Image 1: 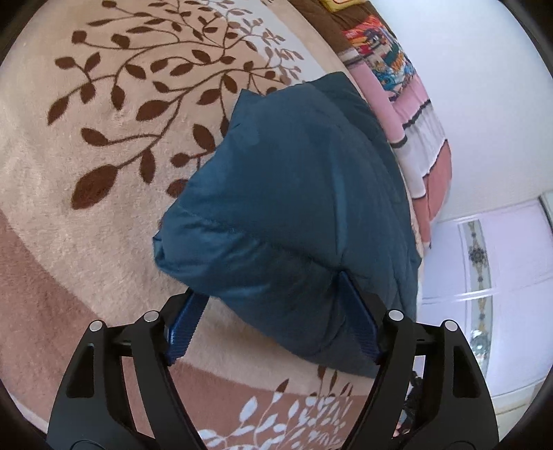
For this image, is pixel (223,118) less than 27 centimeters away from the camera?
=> yes
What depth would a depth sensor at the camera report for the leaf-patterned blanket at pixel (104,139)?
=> I'd say 9.7 centimeters.
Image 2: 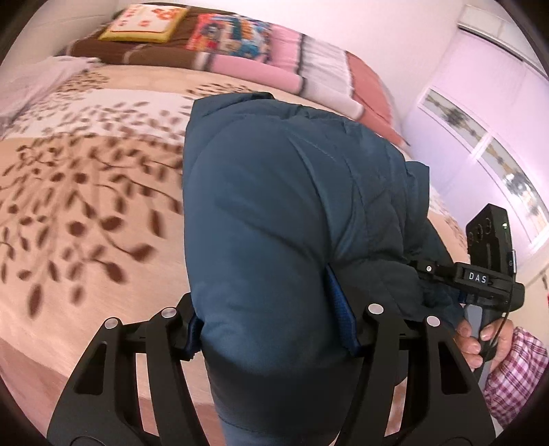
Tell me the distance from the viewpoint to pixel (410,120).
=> Its depth is about 154.9 centimeters.
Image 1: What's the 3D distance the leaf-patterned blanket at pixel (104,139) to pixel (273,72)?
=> Best guess: 23.6 centimeters.
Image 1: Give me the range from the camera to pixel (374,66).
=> I'd estimate 60.6 centimeters.
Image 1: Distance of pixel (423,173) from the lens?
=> I'd say 93.1 centimeters.
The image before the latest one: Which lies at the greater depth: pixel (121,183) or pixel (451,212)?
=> My answer is pixel (451,212).
